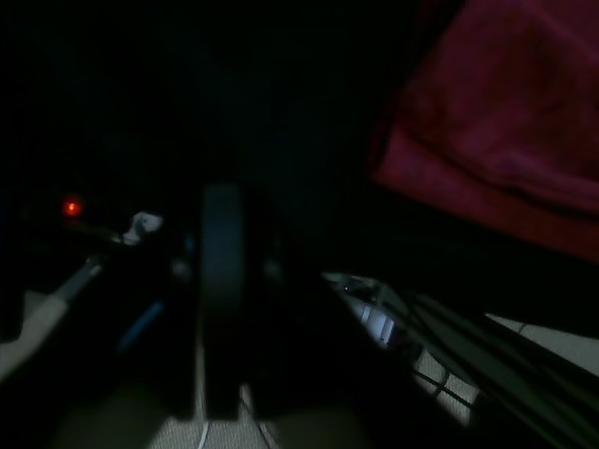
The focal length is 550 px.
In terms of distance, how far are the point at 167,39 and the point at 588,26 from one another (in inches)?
5.28

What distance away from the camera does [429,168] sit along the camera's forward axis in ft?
0.62

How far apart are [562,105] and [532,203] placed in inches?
1.26

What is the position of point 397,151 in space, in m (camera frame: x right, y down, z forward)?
(0.031, -0.023, 0.186)

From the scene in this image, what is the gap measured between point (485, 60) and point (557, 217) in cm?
5.8

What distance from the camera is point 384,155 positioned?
0.602ft

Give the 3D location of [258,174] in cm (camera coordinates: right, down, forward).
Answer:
(-1.4, -1.6, 18.1)

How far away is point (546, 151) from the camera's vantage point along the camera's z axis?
0.636 feet

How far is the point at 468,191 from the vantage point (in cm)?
19.2

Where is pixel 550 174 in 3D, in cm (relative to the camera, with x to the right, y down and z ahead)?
(8.0, -1.6, 19.3)

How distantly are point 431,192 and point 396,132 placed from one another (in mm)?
23

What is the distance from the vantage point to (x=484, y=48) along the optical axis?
0.18 metres

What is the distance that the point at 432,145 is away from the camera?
0.19 metres

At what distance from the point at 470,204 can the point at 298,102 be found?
0.07 meters

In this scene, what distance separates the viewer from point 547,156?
0.19 m

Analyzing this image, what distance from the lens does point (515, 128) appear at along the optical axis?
190 millimetres

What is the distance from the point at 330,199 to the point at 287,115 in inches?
1.22

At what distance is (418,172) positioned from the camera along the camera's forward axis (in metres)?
0.19
